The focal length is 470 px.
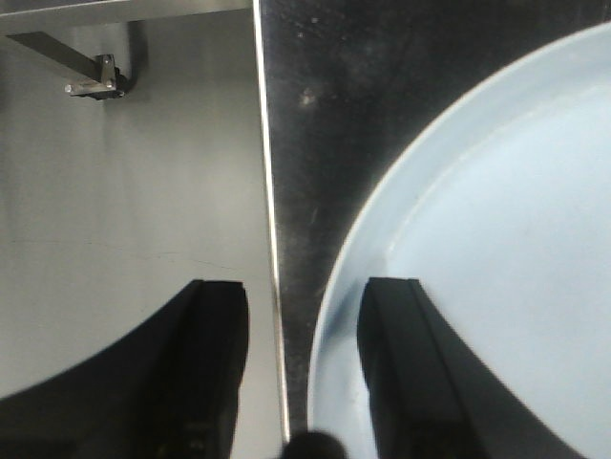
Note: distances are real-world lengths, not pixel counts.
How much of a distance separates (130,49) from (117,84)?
122 millimetres

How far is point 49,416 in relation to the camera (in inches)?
2.52

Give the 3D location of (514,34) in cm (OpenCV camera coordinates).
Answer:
(6.0, -4.8, 13.2)

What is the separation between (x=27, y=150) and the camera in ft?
3.381

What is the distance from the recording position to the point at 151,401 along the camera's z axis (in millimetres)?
76

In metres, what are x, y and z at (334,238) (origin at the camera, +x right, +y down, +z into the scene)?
(0.011, 0.009, 0.134)

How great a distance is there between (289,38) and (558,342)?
119mm

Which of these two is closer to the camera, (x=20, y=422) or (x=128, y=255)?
(x=20, y=422)

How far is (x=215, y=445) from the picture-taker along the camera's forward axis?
2.98 inches

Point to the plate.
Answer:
[496, 240]

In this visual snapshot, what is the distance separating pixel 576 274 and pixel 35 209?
3.569 ft

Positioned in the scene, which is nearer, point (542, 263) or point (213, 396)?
point (213, 396)

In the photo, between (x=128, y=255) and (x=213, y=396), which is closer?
(x=213, y=396)

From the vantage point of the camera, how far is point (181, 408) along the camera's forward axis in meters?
0.079

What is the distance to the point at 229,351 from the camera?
9.5cm

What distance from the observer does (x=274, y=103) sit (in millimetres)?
137

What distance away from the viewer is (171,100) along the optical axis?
3.252 ft

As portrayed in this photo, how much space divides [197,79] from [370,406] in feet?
3.151
